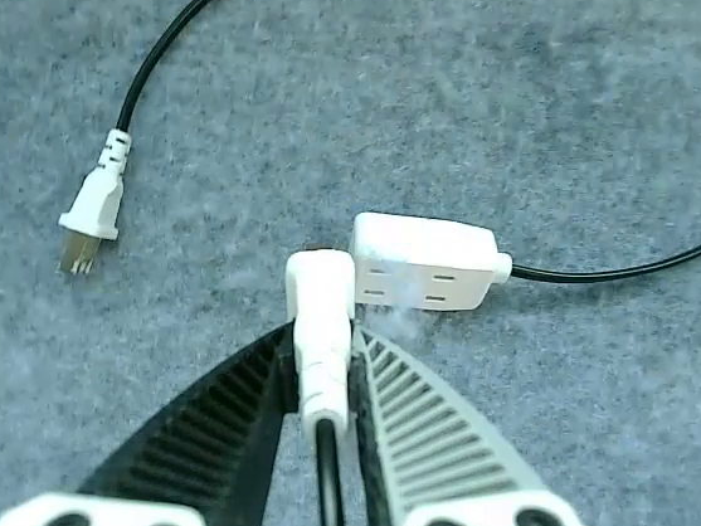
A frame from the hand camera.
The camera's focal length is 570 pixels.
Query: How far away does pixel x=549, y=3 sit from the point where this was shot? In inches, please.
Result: 8.5in
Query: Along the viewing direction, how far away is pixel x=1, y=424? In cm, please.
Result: 21.1cm
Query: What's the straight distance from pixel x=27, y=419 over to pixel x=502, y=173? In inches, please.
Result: 8.0in
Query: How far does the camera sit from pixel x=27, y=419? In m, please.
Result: 0.212m
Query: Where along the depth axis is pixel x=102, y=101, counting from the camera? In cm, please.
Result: 20.7cm
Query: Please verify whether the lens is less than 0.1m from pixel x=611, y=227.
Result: Nope
